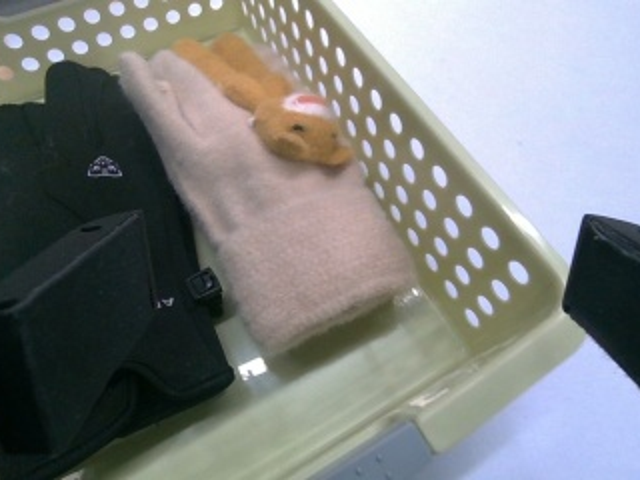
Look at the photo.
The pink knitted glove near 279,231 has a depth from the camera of 0.179 m.
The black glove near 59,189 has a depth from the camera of 0.196 m.
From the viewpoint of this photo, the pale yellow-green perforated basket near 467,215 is 0.156 m away.
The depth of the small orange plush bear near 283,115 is 0.191 m.
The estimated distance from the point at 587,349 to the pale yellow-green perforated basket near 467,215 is 0.104 m.
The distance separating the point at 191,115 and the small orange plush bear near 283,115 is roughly 0.054 m.
